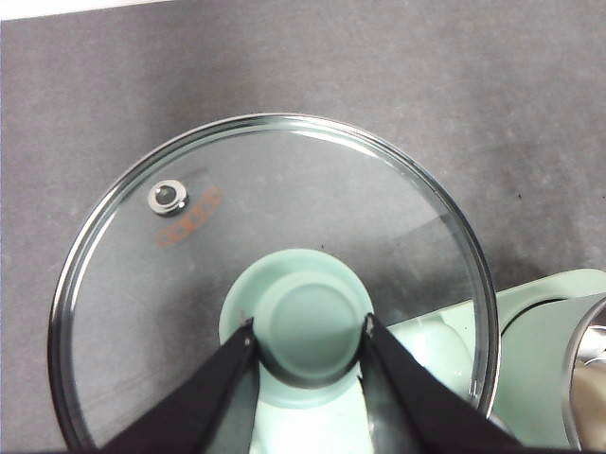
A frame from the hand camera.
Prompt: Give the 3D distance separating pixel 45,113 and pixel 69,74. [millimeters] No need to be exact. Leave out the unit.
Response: 45

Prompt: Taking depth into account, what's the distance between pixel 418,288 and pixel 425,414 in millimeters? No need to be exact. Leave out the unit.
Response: 337

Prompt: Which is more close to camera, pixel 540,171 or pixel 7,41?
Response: pixel 7,41

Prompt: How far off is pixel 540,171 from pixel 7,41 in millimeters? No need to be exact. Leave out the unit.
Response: 555

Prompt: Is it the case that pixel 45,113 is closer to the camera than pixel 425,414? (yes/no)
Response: No.

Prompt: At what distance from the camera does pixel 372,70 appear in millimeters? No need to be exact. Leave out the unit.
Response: 470

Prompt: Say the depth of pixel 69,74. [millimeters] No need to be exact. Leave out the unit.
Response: 410

